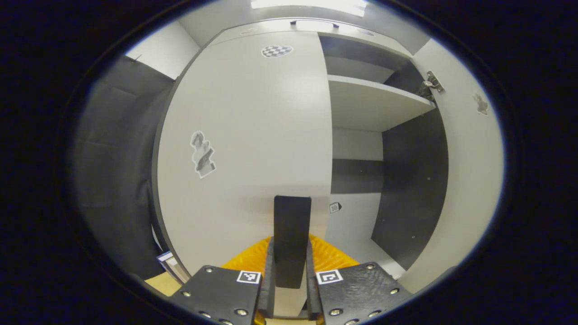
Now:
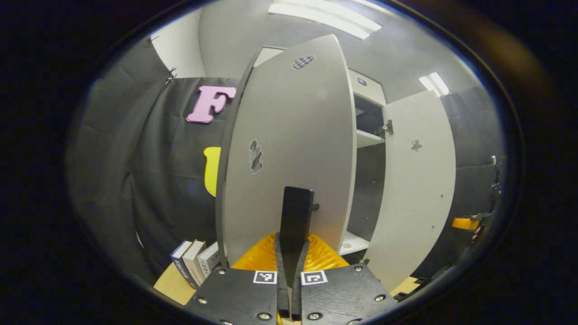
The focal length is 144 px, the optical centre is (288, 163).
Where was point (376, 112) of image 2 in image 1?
[406, 67]
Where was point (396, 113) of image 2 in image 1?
[431, 60]
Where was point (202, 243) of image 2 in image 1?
hidden
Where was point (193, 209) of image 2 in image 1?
hidden
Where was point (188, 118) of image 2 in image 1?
hidden
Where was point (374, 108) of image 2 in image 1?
[401, 62]
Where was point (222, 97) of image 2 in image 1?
hidden
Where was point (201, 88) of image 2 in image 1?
hidden
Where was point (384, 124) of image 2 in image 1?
[425, 79]
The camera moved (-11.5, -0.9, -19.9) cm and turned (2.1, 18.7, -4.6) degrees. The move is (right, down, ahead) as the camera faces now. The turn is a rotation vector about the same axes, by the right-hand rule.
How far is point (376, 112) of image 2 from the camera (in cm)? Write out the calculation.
Match in image 1: (406, 67)
Lens distortion: too large to triangulate
Depth by eye ≈ 48.1 cm
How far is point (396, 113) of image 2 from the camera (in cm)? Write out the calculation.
Match in image 1: (431, 60)
Lens distortion: too large to triangulate
Depth by eye ≈ 37.9 cm
